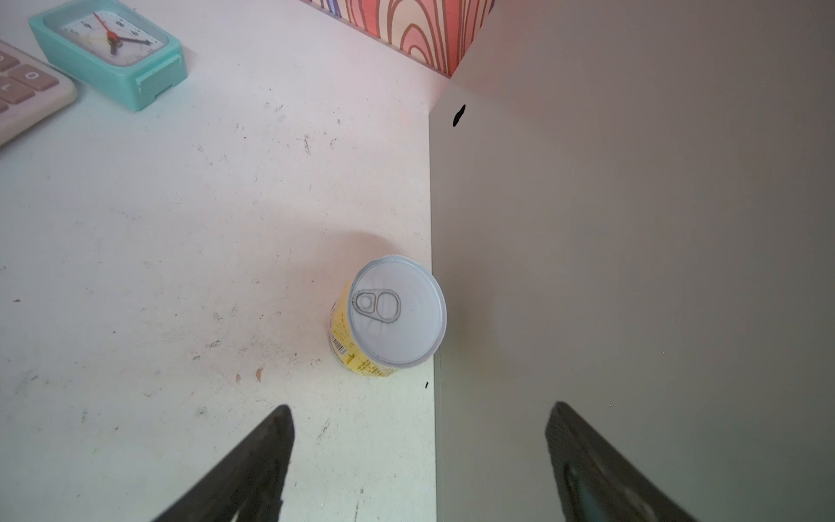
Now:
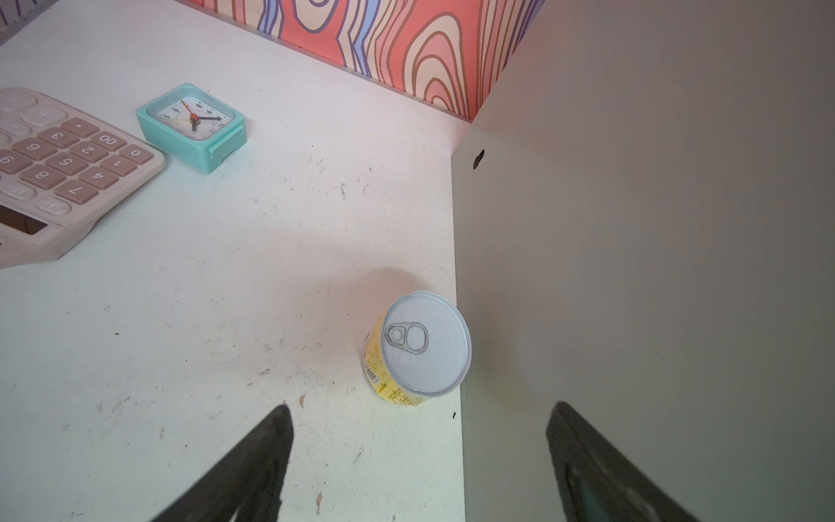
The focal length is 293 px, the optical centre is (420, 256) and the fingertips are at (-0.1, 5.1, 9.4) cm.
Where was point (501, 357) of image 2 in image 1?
[478, 326]
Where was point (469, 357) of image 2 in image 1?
[444, 326]
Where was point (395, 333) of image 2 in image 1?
[364, 301]
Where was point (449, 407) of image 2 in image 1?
[421, 377]
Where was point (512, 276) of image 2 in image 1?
[491, 242]
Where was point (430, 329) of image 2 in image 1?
[403, 296]
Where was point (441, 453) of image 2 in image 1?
[413, 424]
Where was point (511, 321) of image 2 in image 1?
[490, 289]
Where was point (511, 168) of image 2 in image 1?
[491, 131]
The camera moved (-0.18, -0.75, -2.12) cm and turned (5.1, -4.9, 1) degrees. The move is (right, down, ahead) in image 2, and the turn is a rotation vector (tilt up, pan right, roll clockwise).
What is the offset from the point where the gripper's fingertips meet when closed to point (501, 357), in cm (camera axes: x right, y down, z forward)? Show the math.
Match in image 1: (478, 326)
Lens distortion: small
Corrected for the turn = (478, 326) rotated by (-5.1, 4.9, -1) degrees = (508, 355)
Shift in x = 508 - 501 = 7 px, too small to triangulate
Depth by eye: about 23.3 cm
Right of the camera: about 6.5 cm
Down from the camera: about 7.5 cm
Offset = (right, down, depth) - fingertips = (6.5, 7.5, 23.3) - (-0.1, 5.1, 9.4) = (6.6, 2.4, 13.9) cm
Between the fingers? no
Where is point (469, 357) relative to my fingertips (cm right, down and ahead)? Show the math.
Match in image 1: (444, 326)
Lens distortion: small
Corrected for the turn = (444, 326) rotated by (-5.1, 4.9, -1) degrees = (472, 355)
Shift in x = 472 - 469 = 3 px, too small to triangulate
Depth by eye: about 22.7 cm
Right of the camera: about 3.8 cm
Down from the camera: about 7.4 cm
Offset = (right, down, depth) - fingertips = (3.8, 7.4, 22.7) - (-0.1, 5.1, 9.4) = (3.9, 2.3, 13.3) cm
Between the fingers? no
